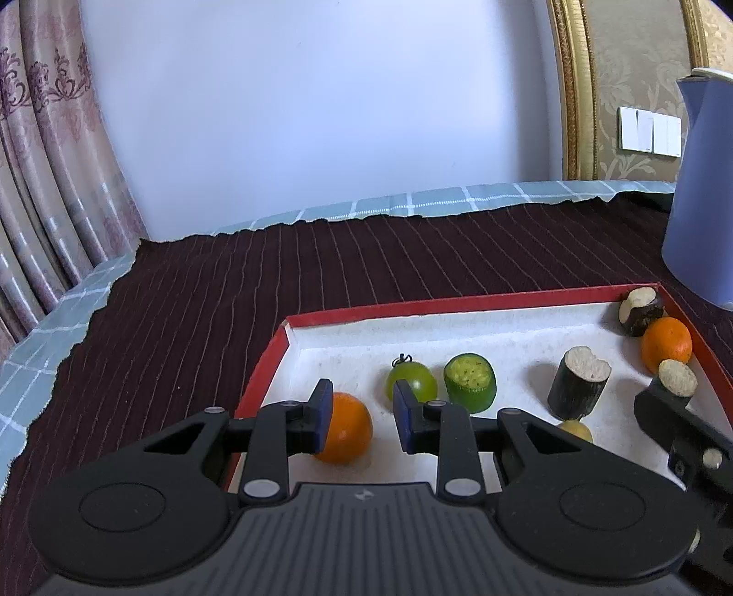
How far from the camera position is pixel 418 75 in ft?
1.96

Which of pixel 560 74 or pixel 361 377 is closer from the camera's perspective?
pixel 361 377

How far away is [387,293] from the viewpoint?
0.32 metres

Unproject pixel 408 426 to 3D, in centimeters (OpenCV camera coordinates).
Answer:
(1.4, 3.8, 10.2)

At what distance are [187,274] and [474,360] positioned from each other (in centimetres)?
40.9

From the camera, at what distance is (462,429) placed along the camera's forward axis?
85 millimetres

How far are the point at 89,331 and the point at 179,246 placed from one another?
9.26 inches

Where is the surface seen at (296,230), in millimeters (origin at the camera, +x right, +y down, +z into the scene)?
(-97, -107, 482)

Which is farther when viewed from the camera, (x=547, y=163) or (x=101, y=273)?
(x=547, y=163)

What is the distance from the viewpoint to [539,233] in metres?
0.36

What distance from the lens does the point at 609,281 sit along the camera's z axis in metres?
0.27

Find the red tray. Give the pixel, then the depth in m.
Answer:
[458,305], 0.240 m

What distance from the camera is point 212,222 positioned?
91.7cm

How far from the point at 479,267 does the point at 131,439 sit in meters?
0.36

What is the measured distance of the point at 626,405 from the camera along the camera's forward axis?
17.0cm

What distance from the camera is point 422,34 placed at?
1.758 feet

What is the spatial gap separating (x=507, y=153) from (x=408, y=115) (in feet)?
0.77
